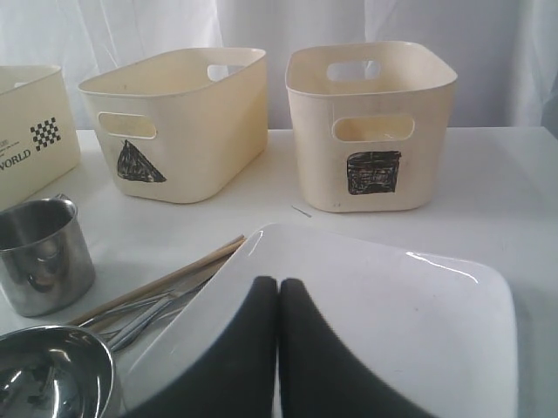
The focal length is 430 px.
Prompt: Operator check: the plate @ (392,305) left or right of TCP?
1) left
2) right
Response: 2

Prompt: Determine if the end effector, advanced 30 cm along its pointing direction, would still be short of the plate @ (392,305).
1) Yes
2) No
Response: 2

